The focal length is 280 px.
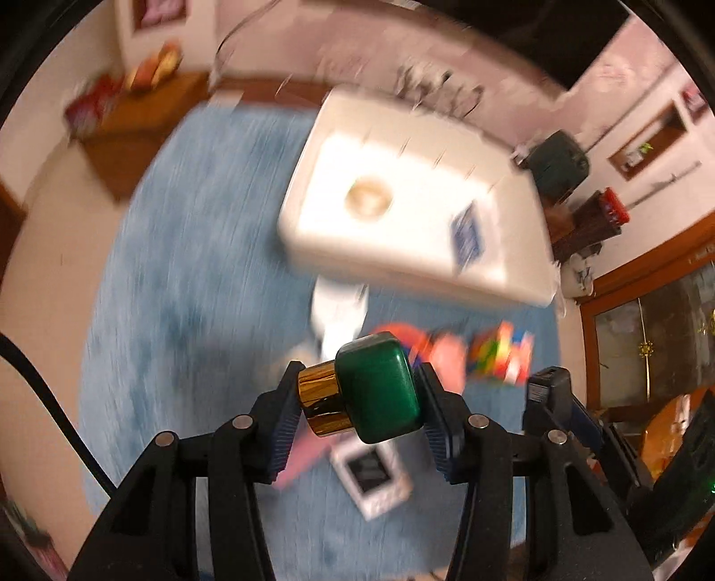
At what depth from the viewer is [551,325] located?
32.9 cm

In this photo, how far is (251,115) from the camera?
1.046 feet

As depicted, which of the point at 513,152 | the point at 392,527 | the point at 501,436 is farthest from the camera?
the point at 513,152

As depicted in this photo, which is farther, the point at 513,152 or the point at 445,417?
the point at 513,152

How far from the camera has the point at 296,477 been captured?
0.198m

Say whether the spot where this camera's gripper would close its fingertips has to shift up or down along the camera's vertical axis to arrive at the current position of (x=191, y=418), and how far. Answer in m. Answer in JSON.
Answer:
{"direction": "down", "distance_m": 0.070}

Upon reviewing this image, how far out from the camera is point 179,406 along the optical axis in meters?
0.191

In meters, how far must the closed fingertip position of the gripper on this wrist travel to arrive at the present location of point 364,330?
0.126

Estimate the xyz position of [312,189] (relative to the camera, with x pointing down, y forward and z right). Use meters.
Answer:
(-0.125, 0.295, -0.052)

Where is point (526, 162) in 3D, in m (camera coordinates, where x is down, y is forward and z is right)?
(-0.660, 1.027, 0.813)

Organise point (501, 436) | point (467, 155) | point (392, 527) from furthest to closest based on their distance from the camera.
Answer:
point (467, 155)
point (392, 527)
point (501, 436)

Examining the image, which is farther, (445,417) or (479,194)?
(479,194)

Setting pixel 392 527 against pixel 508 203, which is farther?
pixel 508 203

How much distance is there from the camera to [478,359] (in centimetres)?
27.3

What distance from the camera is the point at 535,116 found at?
2.850ft

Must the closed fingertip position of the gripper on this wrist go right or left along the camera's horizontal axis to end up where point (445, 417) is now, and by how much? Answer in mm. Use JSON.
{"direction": "right", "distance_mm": 27}

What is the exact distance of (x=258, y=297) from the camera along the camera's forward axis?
0.243 m

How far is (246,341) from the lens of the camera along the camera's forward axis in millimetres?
227

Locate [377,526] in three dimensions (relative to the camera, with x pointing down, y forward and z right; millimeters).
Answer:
(218, 195, 19)

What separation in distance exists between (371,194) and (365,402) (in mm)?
278

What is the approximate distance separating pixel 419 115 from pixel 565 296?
154.4cm

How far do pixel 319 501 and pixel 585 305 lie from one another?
1889 millimetres

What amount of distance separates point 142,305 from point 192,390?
0.327 ft

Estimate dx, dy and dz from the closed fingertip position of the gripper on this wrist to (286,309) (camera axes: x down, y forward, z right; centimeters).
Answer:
(-2.5, 11.6, -6.5)

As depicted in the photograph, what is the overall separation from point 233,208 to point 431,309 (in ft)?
0.789

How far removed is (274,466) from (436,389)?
6.0 cm

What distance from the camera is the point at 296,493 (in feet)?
0.632
